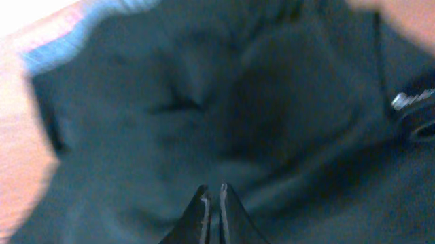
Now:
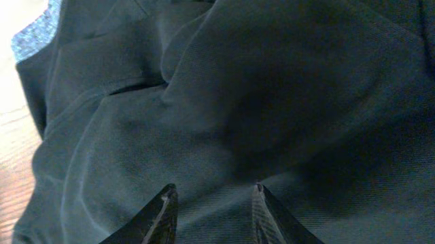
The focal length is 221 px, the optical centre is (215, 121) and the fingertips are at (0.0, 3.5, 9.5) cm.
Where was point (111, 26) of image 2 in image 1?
[140, 54]
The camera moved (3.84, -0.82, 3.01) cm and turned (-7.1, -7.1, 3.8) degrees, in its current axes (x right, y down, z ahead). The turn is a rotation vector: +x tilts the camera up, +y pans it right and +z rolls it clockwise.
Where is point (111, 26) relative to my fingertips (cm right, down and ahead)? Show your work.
Same point in image 1: (140, 54)
Lens distortion: small
Without the rotation = (140, 54) rotated by (7.1, 7.1, -3.8) degrees = (162, 30)
Shift in x = 162 − 111 = 51 px
Pixels from centre = 162 − 215 = -53 px
Depth = (focal length × move right − pixels from centre × move ahead) ÷ shift = (221 × 3.84 − (-53) × 3.01) ÷ 51 = (848.64 − (-159.53)) ÷ 51 = 1008.17 ÷ 51 = 19.8 cm
Right of the camera = (x − centre x) × depth ÷ focal length = (111 − 215) × 19.8 ÷ 221 = -9.3 cm
Down from the camera = (y − centre y) × depth ÷ focal length = (26 − 121) × 19.8 ÷ 221 = -8.5 cm
Offset = (right, down, depth) − fingertips = (-9.3, -8.5, 19.8) − (0.0, 3.5, 9.5) = (-9.3, -12.0, 10.3) cm
If I closed now, would that point be between the fingertips? no
